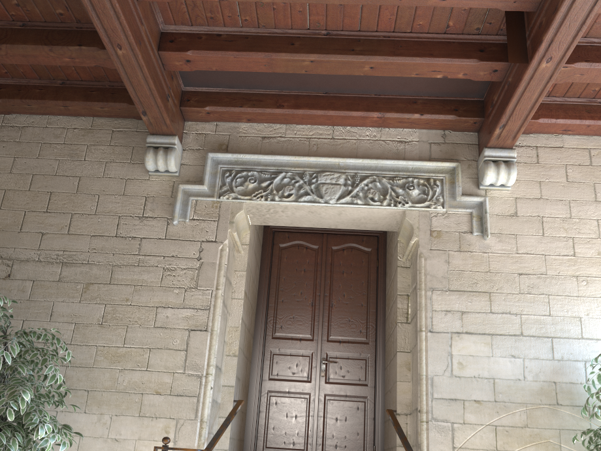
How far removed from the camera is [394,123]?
407cm

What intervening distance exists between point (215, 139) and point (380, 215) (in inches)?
50.8

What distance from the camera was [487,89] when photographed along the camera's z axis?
3.91m

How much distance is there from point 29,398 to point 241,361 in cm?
163

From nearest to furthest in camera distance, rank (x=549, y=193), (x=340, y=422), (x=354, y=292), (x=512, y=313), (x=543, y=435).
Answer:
(x=543, y=435) → (x=512, y=313) → (x=549, y=193) → (x=340, y=422) → (x=354, y=292)

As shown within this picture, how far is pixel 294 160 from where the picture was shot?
4.05m

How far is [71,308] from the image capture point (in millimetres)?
3716

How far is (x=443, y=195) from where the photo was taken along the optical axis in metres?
3.93

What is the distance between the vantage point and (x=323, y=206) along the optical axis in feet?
13.0

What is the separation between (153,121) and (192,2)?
828 mm

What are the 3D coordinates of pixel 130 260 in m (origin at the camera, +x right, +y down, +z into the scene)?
(-1.13, 0.23, 3.83)

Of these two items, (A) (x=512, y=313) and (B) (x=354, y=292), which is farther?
(B) (x=354, y=292)

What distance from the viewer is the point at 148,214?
396 centimetres

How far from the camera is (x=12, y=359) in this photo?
3204mm

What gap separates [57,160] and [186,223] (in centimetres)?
108

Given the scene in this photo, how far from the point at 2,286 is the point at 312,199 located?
83.6 inches

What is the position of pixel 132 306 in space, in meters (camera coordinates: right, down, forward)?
(-1.08, 0.52, 3.71)

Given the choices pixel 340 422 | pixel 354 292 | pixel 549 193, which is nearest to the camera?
pixel 549 193

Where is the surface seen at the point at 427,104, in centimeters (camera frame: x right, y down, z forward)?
(87, -83, 401)

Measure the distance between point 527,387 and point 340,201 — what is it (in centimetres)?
165

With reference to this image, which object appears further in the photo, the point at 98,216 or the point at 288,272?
the point at 288,272

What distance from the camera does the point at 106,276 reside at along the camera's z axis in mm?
3796

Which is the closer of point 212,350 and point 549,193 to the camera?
point 212,350
